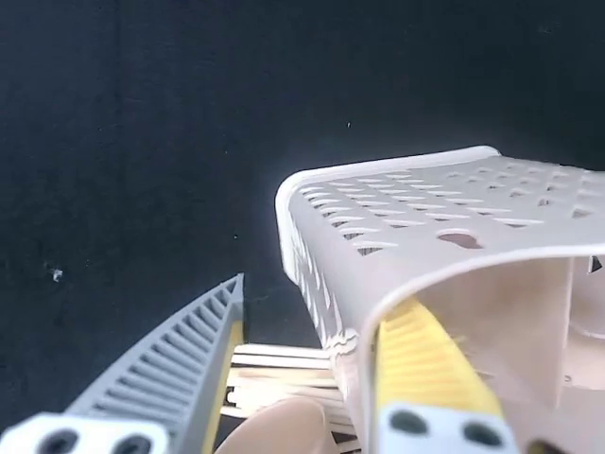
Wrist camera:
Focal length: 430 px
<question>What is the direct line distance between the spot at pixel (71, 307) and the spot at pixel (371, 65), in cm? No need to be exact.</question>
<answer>~24 cm</answer>
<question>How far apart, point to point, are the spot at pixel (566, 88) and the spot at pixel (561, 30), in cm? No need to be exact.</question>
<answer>~4 cm</answer>
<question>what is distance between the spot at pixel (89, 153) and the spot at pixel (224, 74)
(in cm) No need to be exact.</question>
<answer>~10 cm</answer>
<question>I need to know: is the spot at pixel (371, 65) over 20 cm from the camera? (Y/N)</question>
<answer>Y</answer>
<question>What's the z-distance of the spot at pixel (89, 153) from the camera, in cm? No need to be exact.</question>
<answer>~27 cm</answer>
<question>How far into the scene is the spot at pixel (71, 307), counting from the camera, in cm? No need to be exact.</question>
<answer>~27 cm</answer>
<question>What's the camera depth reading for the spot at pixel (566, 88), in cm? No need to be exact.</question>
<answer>~28 cm</answer>
